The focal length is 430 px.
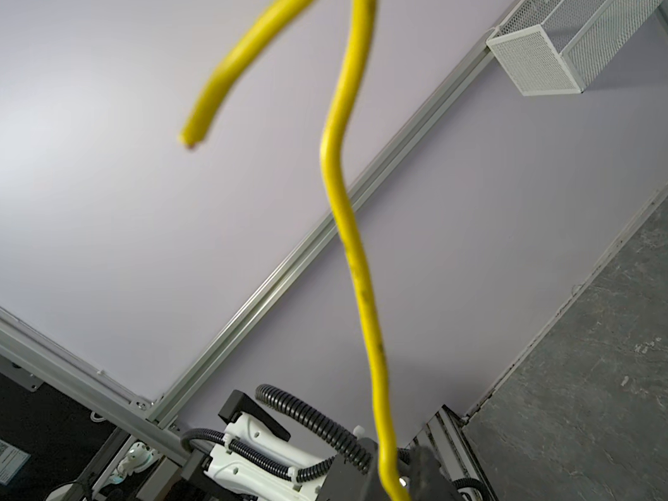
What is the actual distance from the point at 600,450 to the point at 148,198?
0.679 m

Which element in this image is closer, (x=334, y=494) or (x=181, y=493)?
(x=334, y=494)

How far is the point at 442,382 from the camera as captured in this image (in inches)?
29.49

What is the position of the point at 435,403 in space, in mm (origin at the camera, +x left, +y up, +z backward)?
(-189, -257, -760)

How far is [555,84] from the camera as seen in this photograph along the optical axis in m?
0.520

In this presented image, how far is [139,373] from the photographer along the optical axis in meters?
0.714

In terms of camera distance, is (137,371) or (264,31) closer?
(264,31)

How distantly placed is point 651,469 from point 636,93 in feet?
1.812

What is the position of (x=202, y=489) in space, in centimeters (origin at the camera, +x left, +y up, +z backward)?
(2.4, -4.2, -8.8)

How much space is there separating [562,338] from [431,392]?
0.244 metres

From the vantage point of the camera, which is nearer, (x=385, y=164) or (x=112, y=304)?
(x=385, y=164)

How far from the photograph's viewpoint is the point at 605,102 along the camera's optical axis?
0.645m

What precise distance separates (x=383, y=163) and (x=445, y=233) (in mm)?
152

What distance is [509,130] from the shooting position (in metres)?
0.646

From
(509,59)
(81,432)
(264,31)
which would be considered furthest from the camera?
(81,432)

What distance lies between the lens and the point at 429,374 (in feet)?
2.435

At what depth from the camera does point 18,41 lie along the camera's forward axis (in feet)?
1.947

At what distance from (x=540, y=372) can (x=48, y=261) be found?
73.7 cm

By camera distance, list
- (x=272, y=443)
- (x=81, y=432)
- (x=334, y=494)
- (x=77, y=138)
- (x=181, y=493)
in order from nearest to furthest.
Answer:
(x=334, y=494)
(x=272, y=443)
(x=77, y=138)
(x=81, y=432)
(x=181, y=493)

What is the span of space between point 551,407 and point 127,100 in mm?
715

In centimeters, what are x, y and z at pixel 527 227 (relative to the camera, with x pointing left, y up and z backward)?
(-33.6, 3.8, -68.5)

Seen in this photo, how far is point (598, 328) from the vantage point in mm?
594

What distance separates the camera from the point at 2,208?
0.644m
